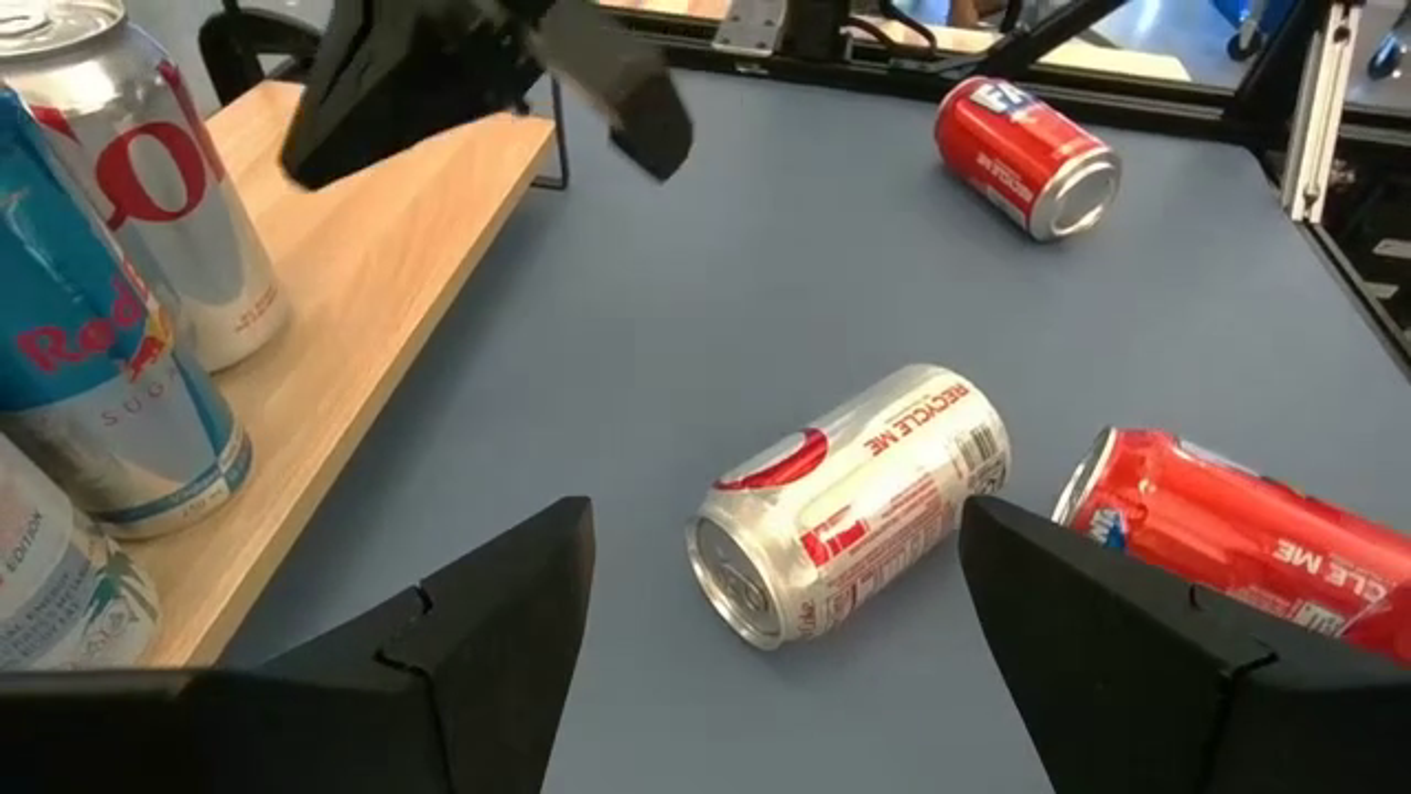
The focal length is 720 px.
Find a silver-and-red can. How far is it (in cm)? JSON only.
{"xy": [1037, 164], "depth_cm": 43.1}
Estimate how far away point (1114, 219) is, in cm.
48.4
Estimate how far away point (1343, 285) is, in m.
0.45
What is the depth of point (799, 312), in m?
0.39
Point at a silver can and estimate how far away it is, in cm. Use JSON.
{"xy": [76, 592], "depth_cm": 17.4}
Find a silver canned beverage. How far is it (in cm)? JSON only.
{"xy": [830, 510], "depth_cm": 23.3}
